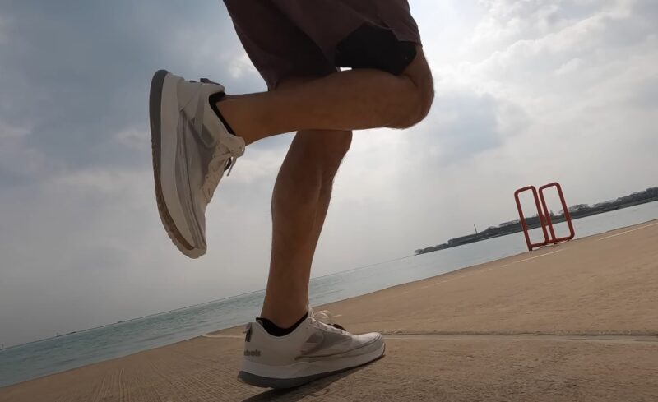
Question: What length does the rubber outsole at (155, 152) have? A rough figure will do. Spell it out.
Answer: twenty-eight centimetres

